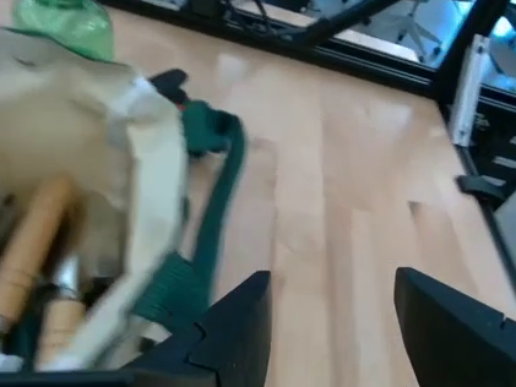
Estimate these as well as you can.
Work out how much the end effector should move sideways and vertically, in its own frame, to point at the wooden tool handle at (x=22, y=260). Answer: It's 14.0 cm left and 3.0 cm down in the gripper's frame.
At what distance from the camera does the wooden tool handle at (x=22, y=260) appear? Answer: Estimated at 18.8 cm.
